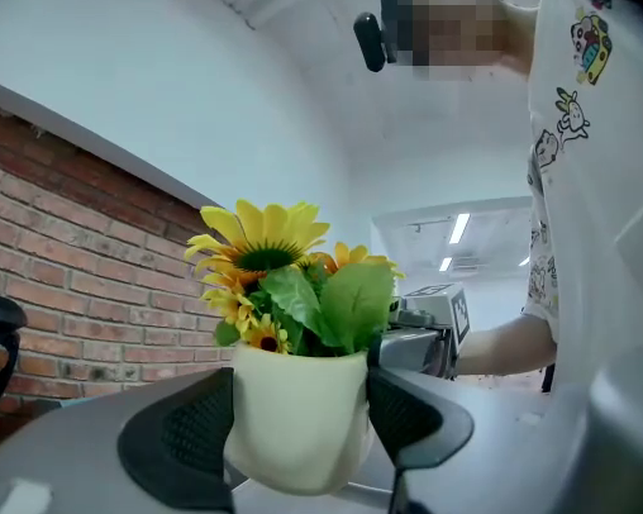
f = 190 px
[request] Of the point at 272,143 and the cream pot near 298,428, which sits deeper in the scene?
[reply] The point at 272,143.
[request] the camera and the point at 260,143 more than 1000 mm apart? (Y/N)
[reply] N.
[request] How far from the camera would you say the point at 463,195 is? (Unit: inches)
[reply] 61.5 in.
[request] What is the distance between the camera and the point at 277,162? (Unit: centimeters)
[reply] 88.9 cm.
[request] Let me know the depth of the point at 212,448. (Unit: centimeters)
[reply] 5.9 cm.
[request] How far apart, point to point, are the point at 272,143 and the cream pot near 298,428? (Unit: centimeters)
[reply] 104.9 cm.
